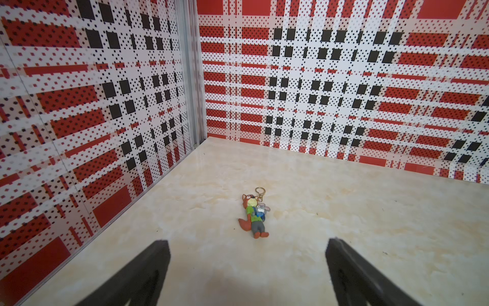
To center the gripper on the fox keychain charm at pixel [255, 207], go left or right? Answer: Right
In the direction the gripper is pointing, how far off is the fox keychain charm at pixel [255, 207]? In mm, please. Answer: ~152 millimeters
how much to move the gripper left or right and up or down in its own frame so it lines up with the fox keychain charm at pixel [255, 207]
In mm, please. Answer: Right by 15 millimeters, down by 119 millimeters
